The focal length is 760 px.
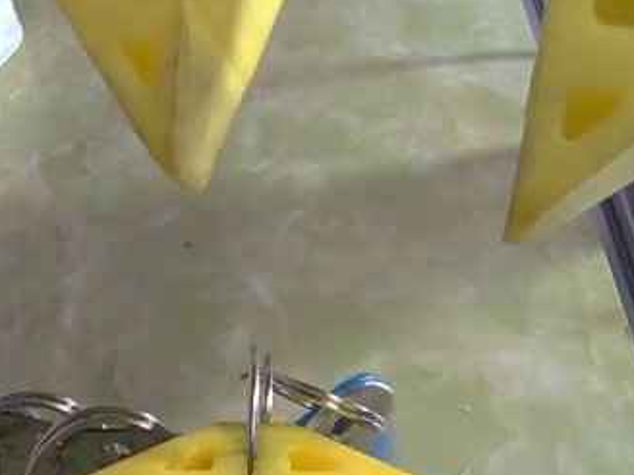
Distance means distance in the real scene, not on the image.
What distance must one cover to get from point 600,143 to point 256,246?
30.0 centimetres

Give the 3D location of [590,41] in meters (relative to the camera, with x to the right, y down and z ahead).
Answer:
(0.028, -0.020, 0.080)

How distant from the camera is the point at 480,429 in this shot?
11.91 inches

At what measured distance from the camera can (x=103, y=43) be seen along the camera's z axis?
0.093m

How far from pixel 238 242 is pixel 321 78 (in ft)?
0.503

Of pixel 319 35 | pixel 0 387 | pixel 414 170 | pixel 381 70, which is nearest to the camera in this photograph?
pixel 0 387

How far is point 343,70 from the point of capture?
487 millimetres

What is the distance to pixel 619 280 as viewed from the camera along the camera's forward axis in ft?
1.174

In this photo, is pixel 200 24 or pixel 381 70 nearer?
pixel 200 24

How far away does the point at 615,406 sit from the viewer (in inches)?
12.19

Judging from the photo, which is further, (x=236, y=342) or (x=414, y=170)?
(x=414, y=170)

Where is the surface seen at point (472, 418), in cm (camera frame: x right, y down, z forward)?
(5.9, 6.9, 30.7)

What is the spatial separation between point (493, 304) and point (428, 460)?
0.083m

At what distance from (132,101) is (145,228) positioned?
300 mm

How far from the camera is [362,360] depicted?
326mm

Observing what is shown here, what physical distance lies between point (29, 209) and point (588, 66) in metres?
0.368

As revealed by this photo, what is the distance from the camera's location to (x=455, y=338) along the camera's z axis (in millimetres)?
334

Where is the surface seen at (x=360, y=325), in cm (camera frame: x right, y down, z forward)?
(1.8, 3.8, 34.0)

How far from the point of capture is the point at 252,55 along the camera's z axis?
0.384 feet

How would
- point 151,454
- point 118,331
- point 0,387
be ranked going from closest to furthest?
1. point 151,454
2. point 0,387
3. point 118,331

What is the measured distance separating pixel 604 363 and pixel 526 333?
0.103 ft

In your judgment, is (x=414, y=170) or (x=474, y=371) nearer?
(x=474, y=371)

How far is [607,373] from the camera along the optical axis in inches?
12.62
